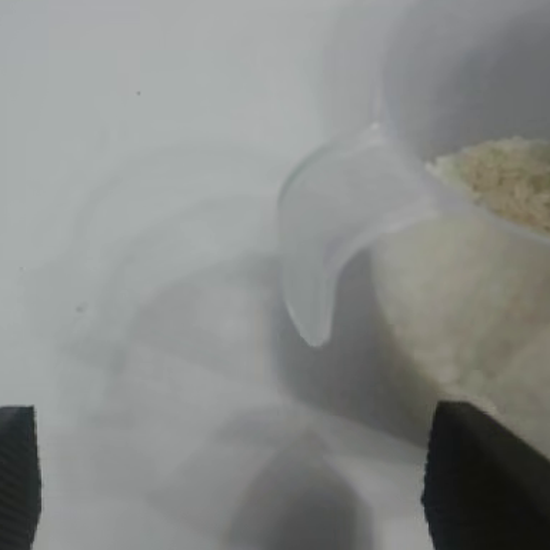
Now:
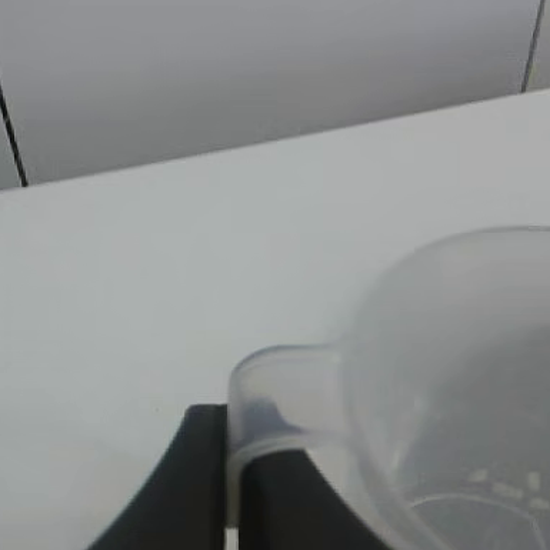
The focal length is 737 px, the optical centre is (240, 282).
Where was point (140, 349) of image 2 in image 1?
[121, 29]
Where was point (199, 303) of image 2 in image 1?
out of view
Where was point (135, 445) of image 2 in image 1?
[117, 124]
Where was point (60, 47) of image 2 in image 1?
out of view
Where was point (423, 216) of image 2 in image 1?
out of view
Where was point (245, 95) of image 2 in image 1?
out of view
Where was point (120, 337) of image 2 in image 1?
[97, 19]
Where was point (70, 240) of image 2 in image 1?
out of view
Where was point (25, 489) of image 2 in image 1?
out of view
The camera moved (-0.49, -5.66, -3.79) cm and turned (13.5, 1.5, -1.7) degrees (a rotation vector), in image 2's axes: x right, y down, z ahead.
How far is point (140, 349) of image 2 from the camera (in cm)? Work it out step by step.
Same point in image 1: (121, 29)
Lens distortion: small
Corrected for the turn = (121, 29) rotated by (-13.5, -1.5, 1.7) degrees = (112, 208)
Parallax in y = 208 - 349 = -141 px
Pixels from centre = 208 - 282 = -74 px
Depth = (focal length * move down - pixels from centre * move ahead) / parallax = (737 * (-5.66) - (-74) * (-3.79)) / (-141) = (-4171.42 - 280.46) / (-141) = -4451.88 / (-141) = 31.6 cm
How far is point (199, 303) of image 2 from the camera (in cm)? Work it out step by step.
Same point in image 1: out of view, so can't triangulate
Estimated depth ≈ 33.7 cm
